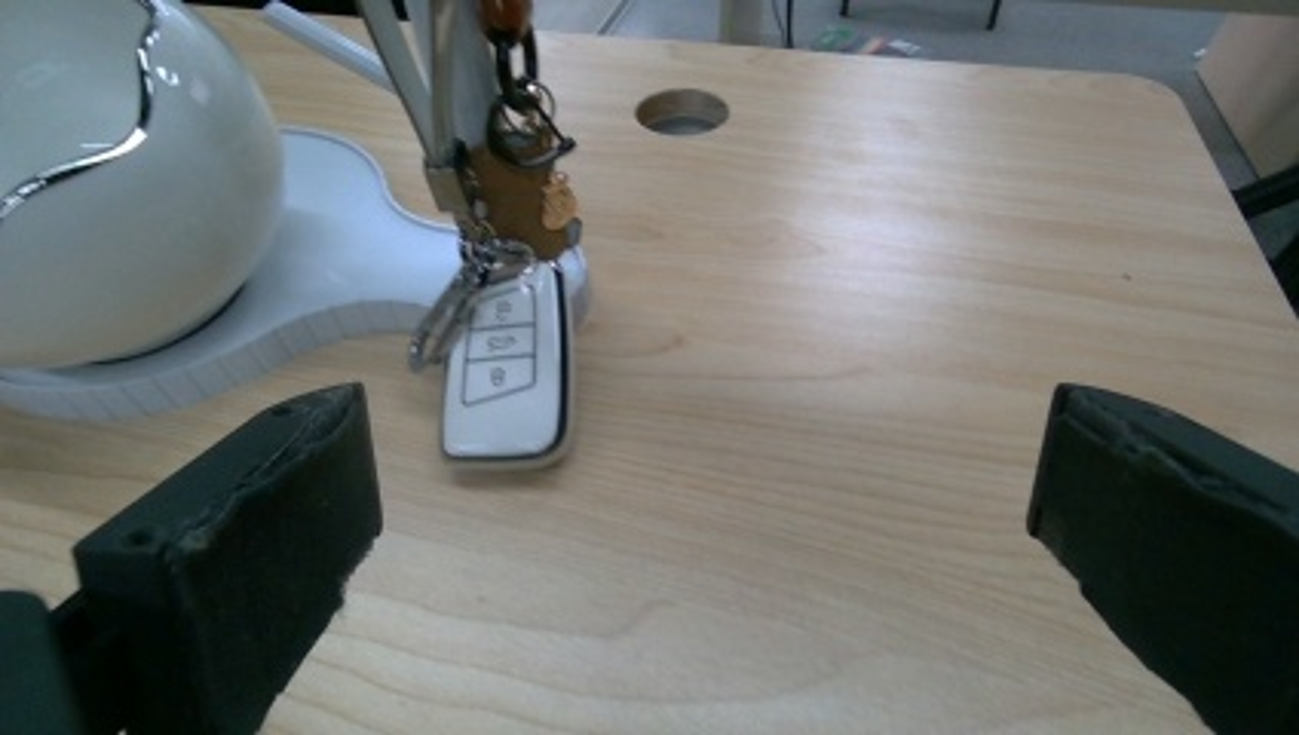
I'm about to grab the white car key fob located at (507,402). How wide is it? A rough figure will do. ~4 centimetres
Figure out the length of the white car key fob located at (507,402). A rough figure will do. ~6 centimetres
